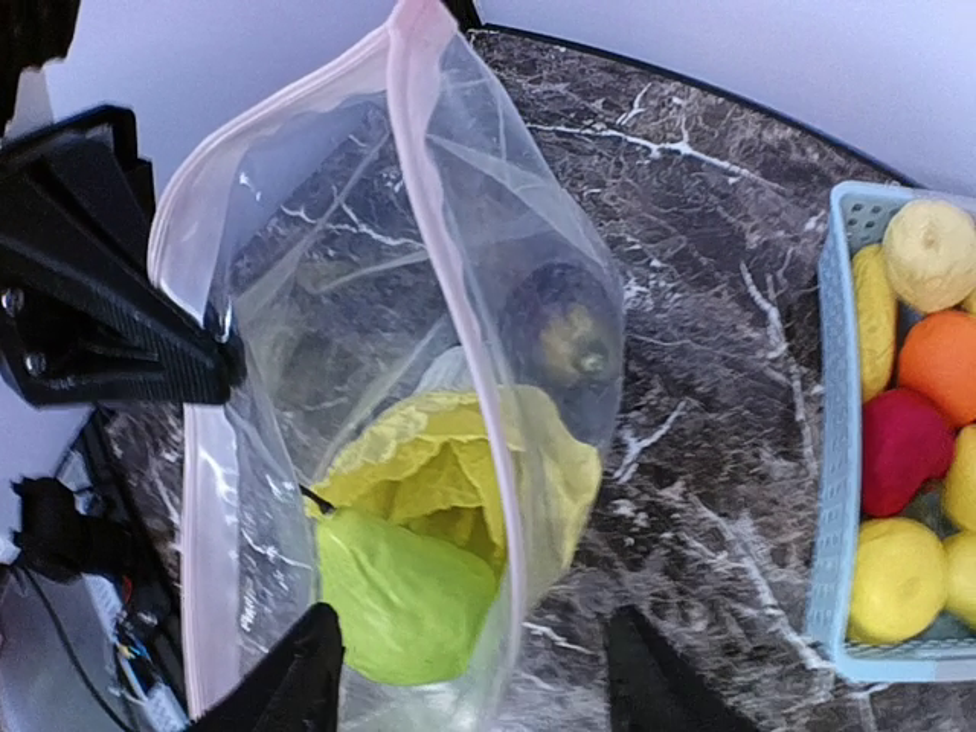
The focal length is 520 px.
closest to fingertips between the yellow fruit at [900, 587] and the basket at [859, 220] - The yellow fruit.
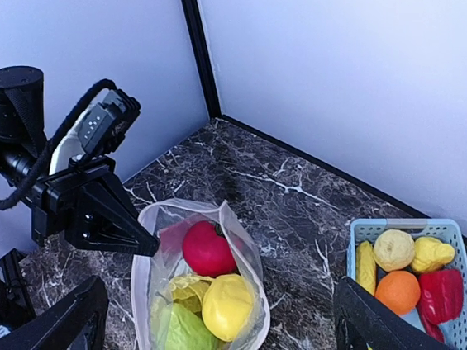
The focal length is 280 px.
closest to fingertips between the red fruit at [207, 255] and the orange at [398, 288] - The red fruit.
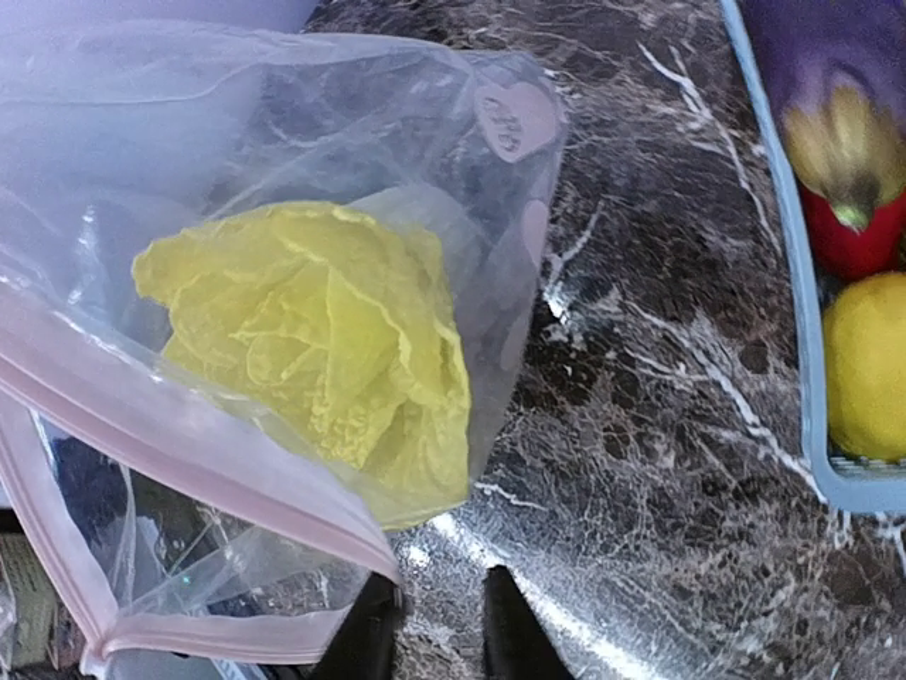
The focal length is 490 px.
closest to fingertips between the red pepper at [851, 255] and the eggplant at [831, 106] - The eggplant.
